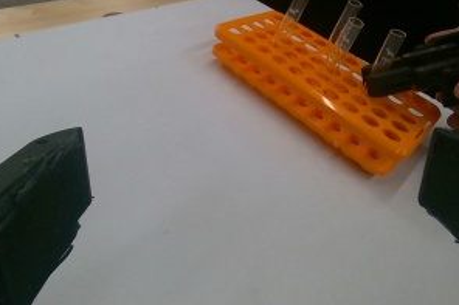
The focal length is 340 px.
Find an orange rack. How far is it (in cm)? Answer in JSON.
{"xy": [377, 129], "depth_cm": 30.5}
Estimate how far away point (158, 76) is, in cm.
37.1
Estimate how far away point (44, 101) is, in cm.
30.3
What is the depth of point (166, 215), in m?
0.247
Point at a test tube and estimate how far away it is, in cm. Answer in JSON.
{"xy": [396, 37], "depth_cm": 30.9}
